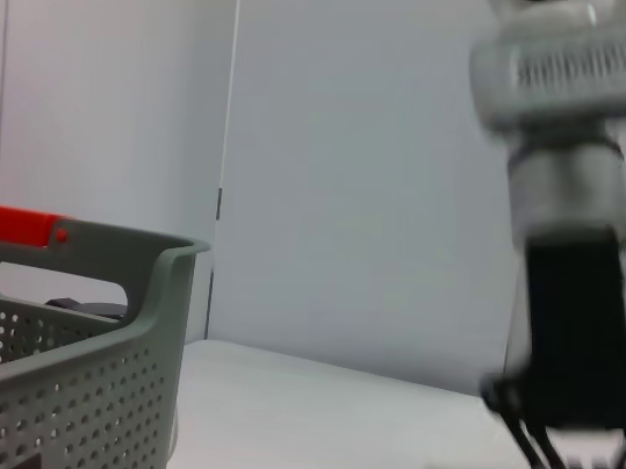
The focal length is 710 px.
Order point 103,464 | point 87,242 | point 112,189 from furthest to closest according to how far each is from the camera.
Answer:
point 112,189 → point 87,242 → point 103,464

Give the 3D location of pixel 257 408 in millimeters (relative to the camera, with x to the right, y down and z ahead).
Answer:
(-57, 177, 715)

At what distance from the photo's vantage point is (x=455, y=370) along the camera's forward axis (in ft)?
2.90

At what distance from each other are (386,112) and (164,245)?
512mm

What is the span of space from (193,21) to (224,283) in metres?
0.34

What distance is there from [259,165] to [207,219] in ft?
0.33

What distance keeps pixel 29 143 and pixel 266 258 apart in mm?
394

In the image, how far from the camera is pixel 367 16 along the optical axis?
0.88 meters

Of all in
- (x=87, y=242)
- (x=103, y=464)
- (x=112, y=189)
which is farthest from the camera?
(x=112, y=189)

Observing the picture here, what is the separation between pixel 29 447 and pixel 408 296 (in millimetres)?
652

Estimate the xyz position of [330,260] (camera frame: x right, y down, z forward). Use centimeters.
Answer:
(2.3, 3.4, 91.9)

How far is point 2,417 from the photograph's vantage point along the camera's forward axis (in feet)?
0.88

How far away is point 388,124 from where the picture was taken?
0.89 metres

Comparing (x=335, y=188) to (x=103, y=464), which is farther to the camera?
(x=335, y=188)

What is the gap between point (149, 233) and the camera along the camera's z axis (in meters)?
0.44

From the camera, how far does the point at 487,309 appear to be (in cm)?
86.7

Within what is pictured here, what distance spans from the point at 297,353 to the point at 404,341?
145 mm

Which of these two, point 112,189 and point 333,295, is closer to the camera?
point 112,189

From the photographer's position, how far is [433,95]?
0.87 metres

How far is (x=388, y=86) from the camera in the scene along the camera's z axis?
2.893ft

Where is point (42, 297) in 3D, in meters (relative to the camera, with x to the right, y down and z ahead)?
(-0.258, 0.061, 0.673)

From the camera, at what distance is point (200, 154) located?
0.89 meters

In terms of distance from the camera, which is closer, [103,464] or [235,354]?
[103,464]
